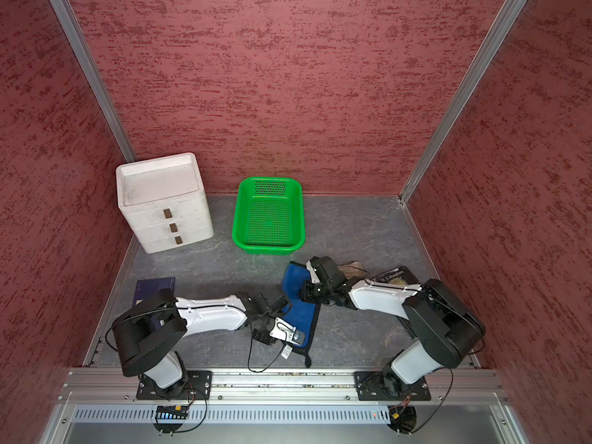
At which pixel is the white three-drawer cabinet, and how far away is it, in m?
(163, 199), 0.880 m
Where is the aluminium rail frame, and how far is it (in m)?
(466, 406), 0.770 m
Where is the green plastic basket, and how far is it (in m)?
(269, 213), 1.152 m
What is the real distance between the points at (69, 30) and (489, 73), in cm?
123.3
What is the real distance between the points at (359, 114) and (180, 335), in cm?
90.6
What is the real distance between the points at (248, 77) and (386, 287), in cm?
73.4
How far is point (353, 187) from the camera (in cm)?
123.7
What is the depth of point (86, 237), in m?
0.848
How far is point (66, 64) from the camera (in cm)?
74.9
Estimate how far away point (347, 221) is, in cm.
115.1
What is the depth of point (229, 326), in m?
0.588
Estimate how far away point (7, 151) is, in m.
0.583
